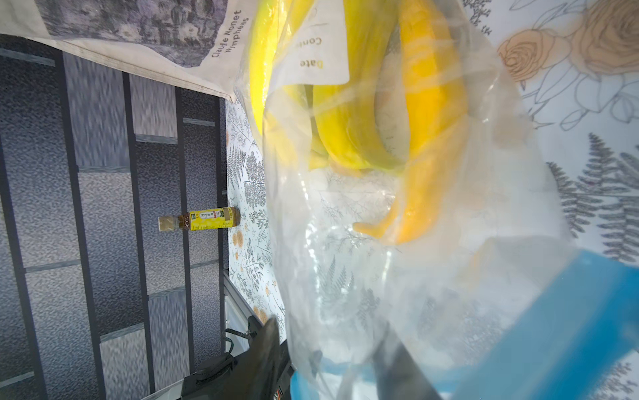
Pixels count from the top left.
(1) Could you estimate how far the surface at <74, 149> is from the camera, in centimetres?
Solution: 44.2 centimetres
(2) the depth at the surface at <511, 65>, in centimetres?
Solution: 13.6 centimetres
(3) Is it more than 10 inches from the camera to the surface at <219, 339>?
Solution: yes
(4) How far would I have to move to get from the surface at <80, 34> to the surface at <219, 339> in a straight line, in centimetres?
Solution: 72.5 centimetres
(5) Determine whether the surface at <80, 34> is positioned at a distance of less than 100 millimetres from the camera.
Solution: no
